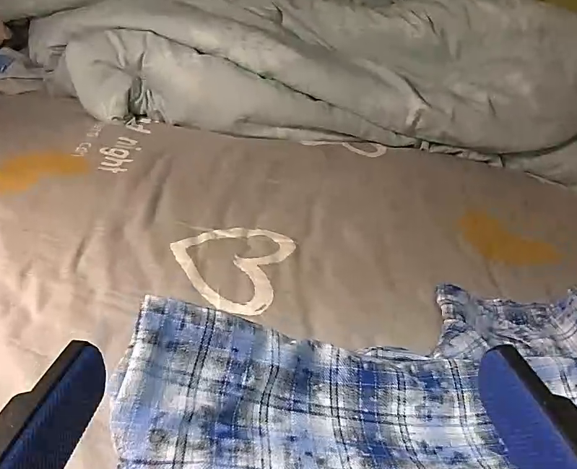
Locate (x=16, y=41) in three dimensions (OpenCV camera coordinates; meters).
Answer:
(-0.544, -0.379, 0.704)

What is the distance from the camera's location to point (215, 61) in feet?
1.98

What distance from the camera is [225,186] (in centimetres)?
52.2

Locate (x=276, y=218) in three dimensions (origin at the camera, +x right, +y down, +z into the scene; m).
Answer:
(-0.013, -0.017, 0.483)

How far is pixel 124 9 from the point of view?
1.973ft

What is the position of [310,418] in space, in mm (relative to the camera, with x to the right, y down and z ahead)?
(12, 102, 232)

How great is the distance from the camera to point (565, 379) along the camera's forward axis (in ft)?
0.86

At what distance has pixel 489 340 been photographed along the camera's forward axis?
34.0 cm

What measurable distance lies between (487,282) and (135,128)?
50.8 centimetres

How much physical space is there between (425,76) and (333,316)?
50.1cm

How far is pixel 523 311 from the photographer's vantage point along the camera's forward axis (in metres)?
0.38

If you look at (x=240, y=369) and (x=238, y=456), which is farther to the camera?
(x=240, y=369)

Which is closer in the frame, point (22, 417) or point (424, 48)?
point (22, 417)

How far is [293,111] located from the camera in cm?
63.7

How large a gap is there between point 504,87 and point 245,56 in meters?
0.42

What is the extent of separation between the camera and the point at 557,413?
0.243 feet

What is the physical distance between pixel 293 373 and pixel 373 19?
64.2 centimetres

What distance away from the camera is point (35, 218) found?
39.1 centimetres

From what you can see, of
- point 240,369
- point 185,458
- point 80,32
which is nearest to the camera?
point 185,458

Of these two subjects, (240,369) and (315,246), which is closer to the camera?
(240,369)

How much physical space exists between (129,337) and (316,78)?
0.47 meters

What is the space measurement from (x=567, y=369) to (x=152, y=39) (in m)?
0.66

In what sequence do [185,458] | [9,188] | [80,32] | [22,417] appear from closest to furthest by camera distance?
[22,417]
[185,458]
[9,188]
[80,32]
